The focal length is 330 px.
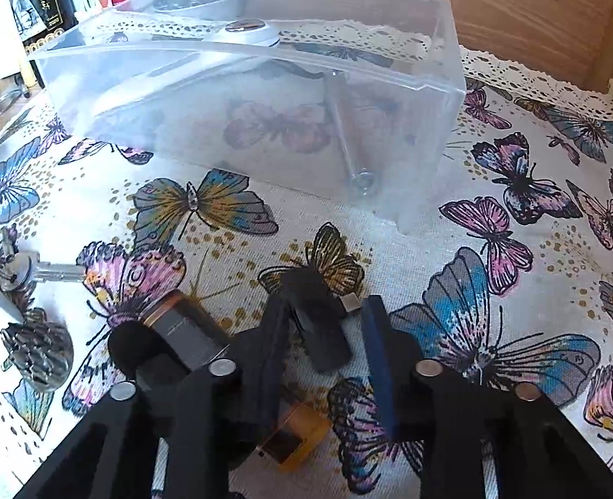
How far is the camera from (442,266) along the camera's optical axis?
0.139 m

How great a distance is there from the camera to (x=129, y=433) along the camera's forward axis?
57mm

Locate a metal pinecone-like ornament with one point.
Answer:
(38, 353)

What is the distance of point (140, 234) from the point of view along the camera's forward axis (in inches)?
5.77

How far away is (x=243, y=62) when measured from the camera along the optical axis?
10.7 cm

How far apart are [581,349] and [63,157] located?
31.6cm

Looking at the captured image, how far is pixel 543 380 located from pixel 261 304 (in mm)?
115

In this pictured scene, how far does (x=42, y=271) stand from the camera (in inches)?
5.22

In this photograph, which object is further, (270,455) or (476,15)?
(476,15)

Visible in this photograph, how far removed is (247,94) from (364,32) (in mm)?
202

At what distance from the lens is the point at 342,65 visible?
97mm

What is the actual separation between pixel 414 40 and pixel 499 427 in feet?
0.978

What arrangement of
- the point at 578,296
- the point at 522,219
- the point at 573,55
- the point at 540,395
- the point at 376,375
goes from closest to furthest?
the point at 540,395 < the point at 376,375 < the point at 578,296 < the point at 522,219 < the point at 573,55

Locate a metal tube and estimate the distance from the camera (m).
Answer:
[345,140], 0.125 m

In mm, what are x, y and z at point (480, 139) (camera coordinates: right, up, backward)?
(116, 72, -189)

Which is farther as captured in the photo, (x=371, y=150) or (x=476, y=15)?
(x=476, y=15)

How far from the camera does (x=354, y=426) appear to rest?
0.103 metres

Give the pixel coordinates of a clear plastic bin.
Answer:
[438,86]

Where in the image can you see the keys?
(30, 270)

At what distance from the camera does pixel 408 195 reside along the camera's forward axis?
13.8 centimetres

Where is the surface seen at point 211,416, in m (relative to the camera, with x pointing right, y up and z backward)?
(-0.021, -0.036, -0.063)
